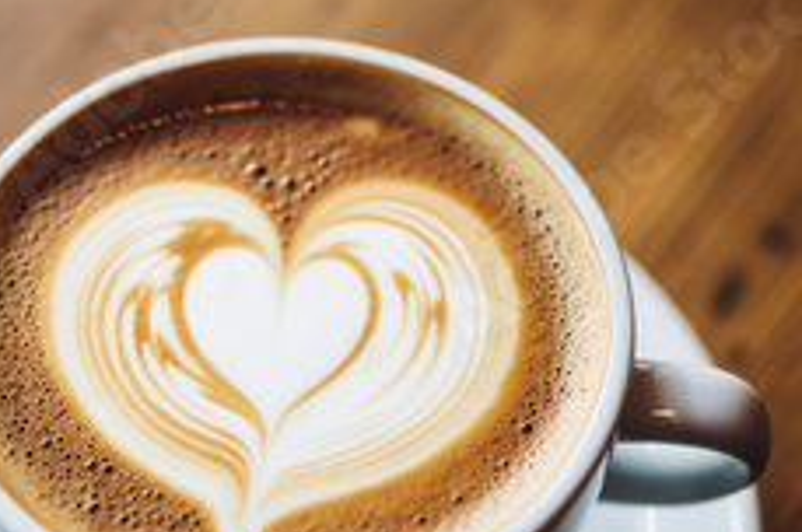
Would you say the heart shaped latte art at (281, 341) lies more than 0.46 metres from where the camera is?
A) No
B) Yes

A

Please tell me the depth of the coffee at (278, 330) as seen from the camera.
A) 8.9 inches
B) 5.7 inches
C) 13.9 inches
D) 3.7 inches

C

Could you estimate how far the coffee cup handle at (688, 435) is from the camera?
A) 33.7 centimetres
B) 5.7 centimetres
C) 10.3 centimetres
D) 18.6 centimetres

A

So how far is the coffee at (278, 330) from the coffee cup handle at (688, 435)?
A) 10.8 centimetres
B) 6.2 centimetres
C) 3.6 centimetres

B

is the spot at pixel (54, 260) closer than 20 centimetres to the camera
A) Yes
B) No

B

